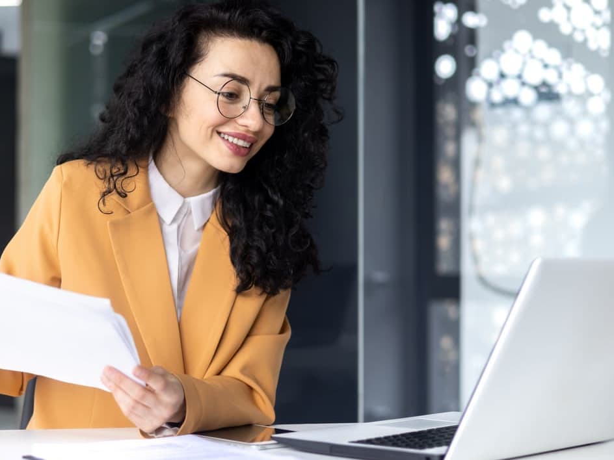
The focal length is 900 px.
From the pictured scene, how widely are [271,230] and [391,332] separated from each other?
1.55 meters

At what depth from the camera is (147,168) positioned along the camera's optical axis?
6.10 ft

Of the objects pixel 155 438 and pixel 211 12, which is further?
pixel 211 12

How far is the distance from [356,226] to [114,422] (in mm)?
1717

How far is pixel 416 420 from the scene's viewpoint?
4.72 feet

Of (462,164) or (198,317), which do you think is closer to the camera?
(198,317)

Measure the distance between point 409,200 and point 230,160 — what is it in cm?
174

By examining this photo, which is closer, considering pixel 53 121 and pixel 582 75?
pixel 582 75

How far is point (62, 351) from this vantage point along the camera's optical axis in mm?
1215

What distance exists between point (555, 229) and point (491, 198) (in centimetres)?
29

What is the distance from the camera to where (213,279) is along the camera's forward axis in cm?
177

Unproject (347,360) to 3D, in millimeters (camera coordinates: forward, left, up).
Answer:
(3253, -145, -475)

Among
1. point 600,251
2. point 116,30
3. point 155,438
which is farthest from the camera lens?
point 116,30

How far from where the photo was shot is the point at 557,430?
3.99 feet

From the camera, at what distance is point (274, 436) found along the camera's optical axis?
4.06 ft

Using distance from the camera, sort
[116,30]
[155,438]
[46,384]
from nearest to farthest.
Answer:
[155,438] → [46,384] → [116,30]

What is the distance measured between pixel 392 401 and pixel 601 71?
55.1 inches

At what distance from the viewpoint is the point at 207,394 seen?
4.68ft

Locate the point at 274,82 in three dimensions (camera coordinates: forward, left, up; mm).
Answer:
(1814, 65, 298)

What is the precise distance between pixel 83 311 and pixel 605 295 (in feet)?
2.10

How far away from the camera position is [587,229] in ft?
9.34

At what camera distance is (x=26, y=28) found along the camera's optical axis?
3.73 m

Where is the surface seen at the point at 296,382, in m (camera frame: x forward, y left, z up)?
(3.23, 0.04, -0.55)
